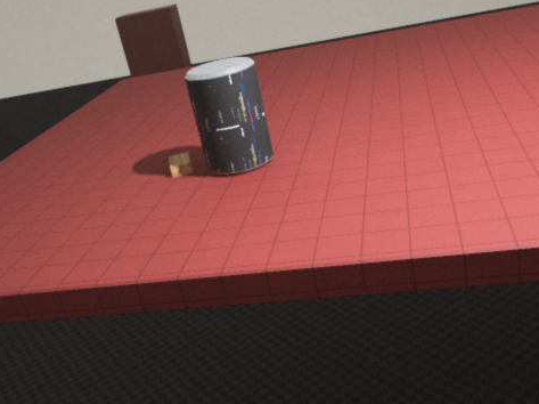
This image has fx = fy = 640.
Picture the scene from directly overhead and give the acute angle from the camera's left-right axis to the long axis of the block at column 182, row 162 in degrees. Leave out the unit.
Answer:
79
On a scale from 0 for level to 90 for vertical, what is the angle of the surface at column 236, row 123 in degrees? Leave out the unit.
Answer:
90
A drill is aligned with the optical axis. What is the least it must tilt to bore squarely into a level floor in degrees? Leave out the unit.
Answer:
67
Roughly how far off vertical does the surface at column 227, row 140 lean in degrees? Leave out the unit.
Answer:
0
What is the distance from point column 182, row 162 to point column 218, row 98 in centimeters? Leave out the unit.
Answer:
10.5
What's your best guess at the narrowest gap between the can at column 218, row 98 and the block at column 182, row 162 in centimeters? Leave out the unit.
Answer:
1.8
